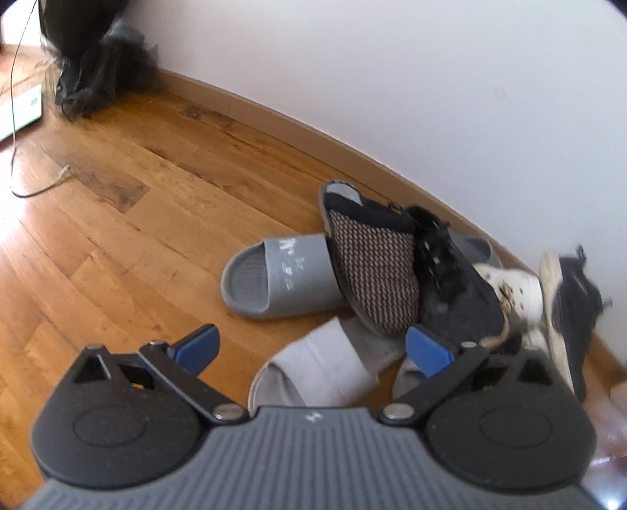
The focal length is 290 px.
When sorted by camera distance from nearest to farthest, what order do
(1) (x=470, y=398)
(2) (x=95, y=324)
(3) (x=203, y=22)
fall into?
(1) (x=470, y=398), (2) (x=95, y=324), (3) (x=203, y=22)

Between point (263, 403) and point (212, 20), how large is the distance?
67.5 cm

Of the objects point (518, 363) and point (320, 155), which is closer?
point (518, 363)

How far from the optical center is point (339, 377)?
29.6 cm

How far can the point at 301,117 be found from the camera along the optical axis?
53.0 cm

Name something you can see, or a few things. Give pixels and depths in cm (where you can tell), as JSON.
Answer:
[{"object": "dark grey slide", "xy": [274, 275], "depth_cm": 34.5}, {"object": "pale grey slide", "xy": [321, 365], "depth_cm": 30.3}, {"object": "black bag", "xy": [90, 59]}, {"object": "thin cable", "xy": [13, 118]}, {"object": "skirting board", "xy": [274, 114], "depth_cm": 53.3}]

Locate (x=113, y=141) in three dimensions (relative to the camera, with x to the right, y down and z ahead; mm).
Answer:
(-406, -233, 444)

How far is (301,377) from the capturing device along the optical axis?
0.30m

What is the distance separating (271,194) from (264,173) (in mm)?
53

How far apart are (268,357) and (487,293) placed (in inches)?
10.93

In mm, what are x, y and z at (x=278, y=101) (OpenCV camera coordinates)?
(-77, -313, 519)

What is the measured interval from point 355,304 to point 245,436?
1.024 feet

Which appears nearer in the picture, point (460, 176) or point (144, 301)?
point (144, 301)

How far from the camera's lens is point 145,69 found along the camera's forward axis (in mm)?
517

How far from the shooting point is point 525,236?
493 millimetres

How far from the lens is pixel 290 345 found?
0.33 meters

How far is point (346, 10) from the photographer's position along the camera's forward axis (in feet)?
1.13

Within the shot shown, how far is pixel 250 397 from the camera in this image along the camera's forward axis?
11.77 inches
